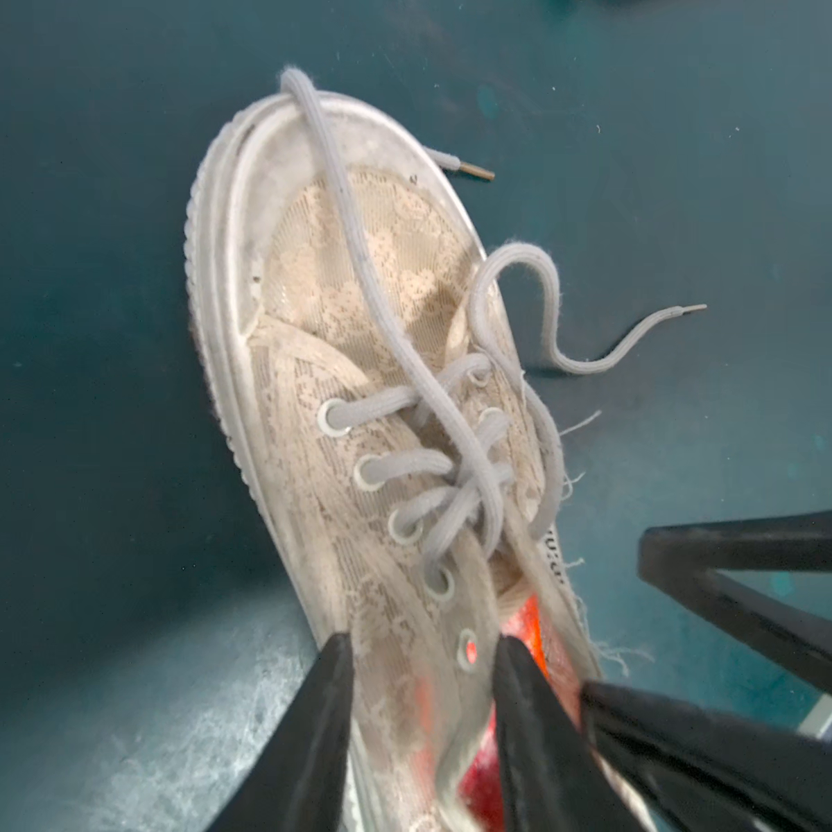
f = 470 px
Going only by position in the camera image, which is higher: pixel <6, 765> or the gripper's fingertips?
the gripper's fingertips
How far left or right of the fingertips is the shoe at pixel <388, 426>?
left by 1.0 cm
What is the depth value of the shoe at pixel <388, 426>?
11.4 cm
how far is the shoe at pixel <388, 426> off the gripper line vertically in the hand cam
up by 3.3 cm
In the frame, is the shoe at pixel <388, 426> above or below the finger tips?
above
